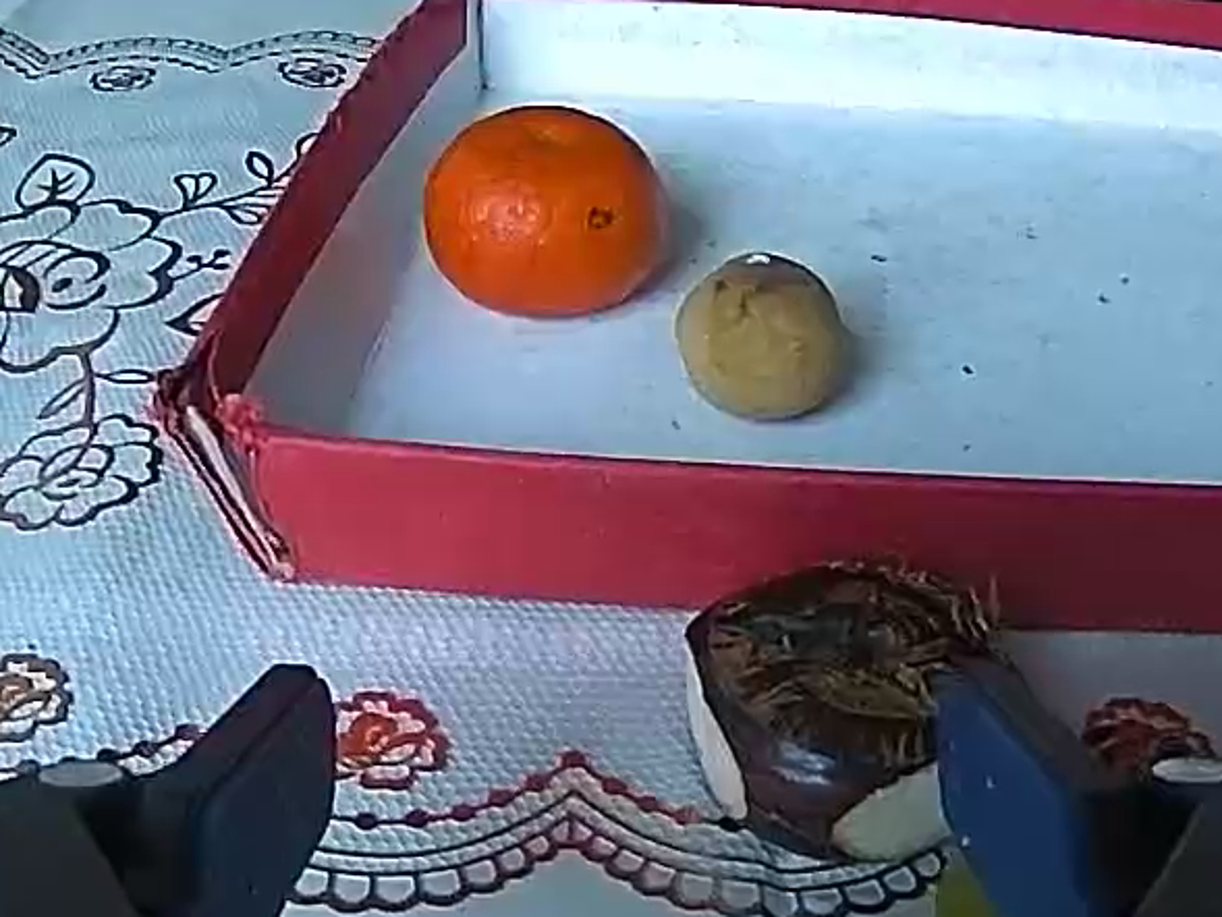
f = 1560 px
Left/right direction to push the red tray at column 1069, row 544 to the tan round fruit at column 758, row 337: left.
Horizontal move in the image needed to bring the orange mandarin to the red tray at column 1069, row 544: right.
Considering only the image's vertical axis, the way the tan round fruit at column 758, row 337 lies from the red tray at column 1069, row 544 is up.
Toward the orange mandarin, the red tray at column 1069, row 544 must move in the image in this vertical direction: up.
